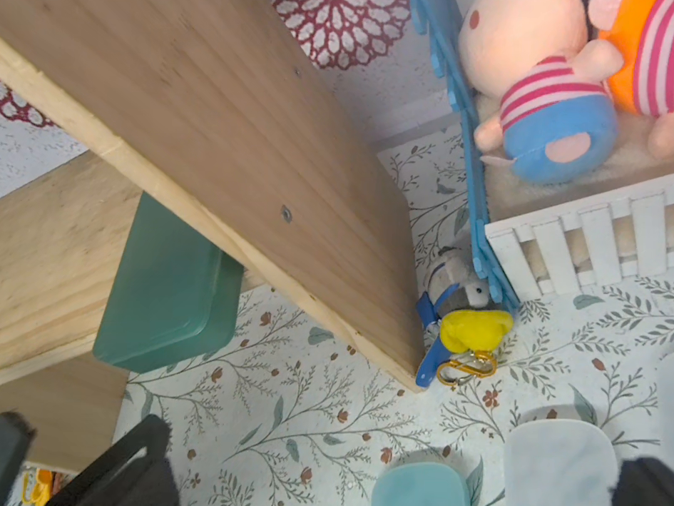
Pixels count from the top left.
**Question:** distance from pixel (8, 212) to pixel (140, 305), in centimeters?
**Answer:** About 31.8 cm.

**Question:** How far into the scene is pixel (140, 305), counting from the camera, in centimeters?
**Answer:** About 25.9 cm.

**Question:** Distance from camera: which is greater, pixel (565, 133) or pixel (303, 6)?
**Answer:** Pixel (303, 6).

**Question:** 18 cm — is pixel (533, 248) closer than that to the camera?
**Answer:** No.

**Question:** What's the camera depth reading for pixel (8, 212), in centimeters?
**Answer:** About 49.2 cm.

**Question:** How far apart are pixel (550, 482) and pixel (303, 6) in real space, point to point, in centimeters?
**Answer:** About 46.7 cm.

